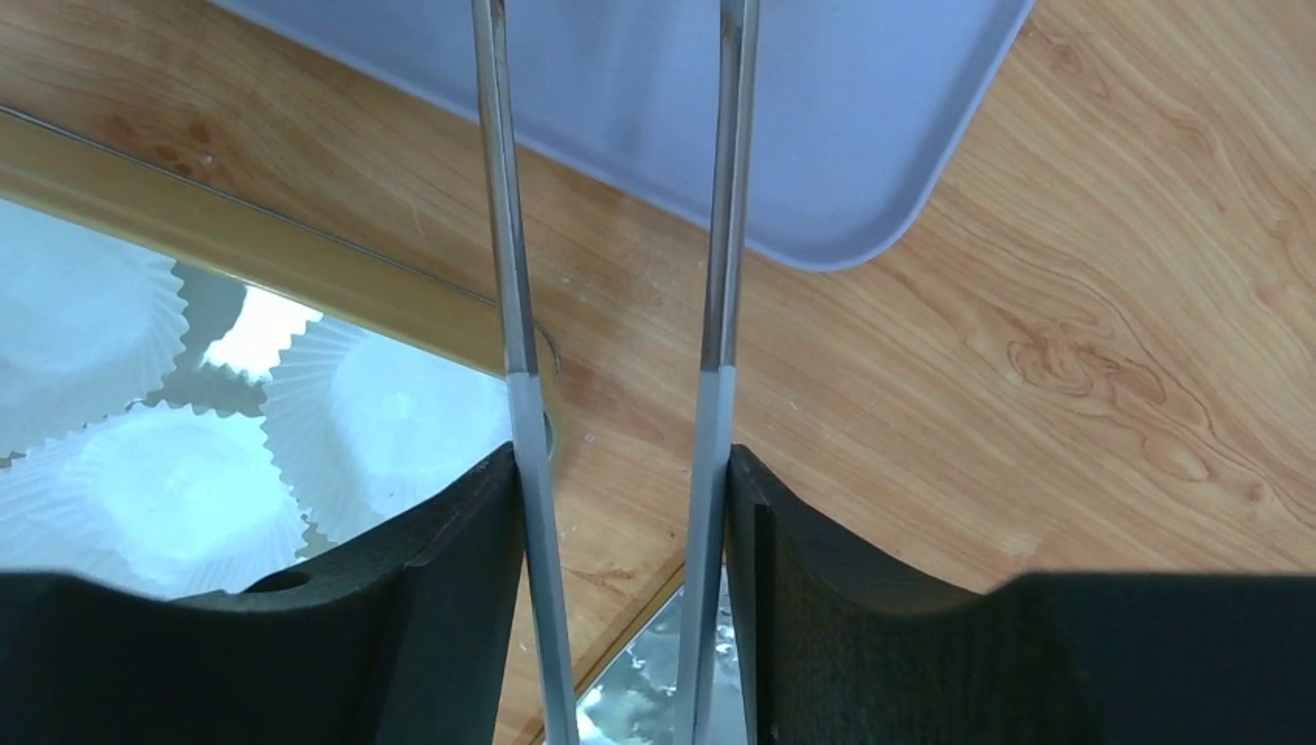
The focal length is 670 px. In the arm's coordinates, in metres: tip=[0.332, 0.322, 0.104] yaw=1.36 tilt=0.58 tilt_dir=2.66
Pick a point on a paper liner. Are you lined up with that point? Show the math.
Paper liner: at (385, 418)
Going straight down, the gripper lands at: (593, 356)
Error right in the image ~ -0.066 m
Error up in the image ~ -0.015 m
Image right, in the arm's axes = (cos(yaw), sin(yaw)) = (cos(1.36), sin(1.36)) = (0.209, 0.978)
Image up, in the arm's axes = (-sin(yaw), cos(yaw)) = (-0.978, 0.209)
Move = error right * image right + error up * image up = -0.066 * (0.209, 0.978) + (-0.015) * (-0.978, 0.209) = (0.001, -0.068) m
Target = tip + move = (0.332, 0.322) + (0.001, -0.068) = (0.333, 0.254) m
Length of the move = sqrt(0.001**2 + (-0.068)**2) = 0.068 m
Lined up (within 0.02 m)? 0.068 >= 0.02, so no
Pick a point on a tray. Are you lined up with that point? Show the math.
Tray: at (874, 65)
Going straight down, the gripper lands at: (593, 356)
Error right in the image ~ 0.087 m
Error up in the image ~ 0.090 m
Image right, in the arm's axes = (cos(yaw), sin(yaw)) = (cos(1.36), sin(1.36)) = (0.209, 0.978)
Image up, in the arm's axes = (-sin(yaw), cos(yaw)) = (-0.978, 0.209)
Move = error right * image right + error up * image up = 0.087 * (0.209, 0.978) + 0.090 * (-0.978, 0.209) = (-0.070, 0.104) m
Target = tip + move = (0.332, 0.322) + (-0.070, 0.104) = (0.262, 0.426) m
Length of the move = sqrt((-0.070)**2 + 0.104**2) = 0.125 m
Lined up (within 0.02 m)? 0.125 >= 0.02, so no
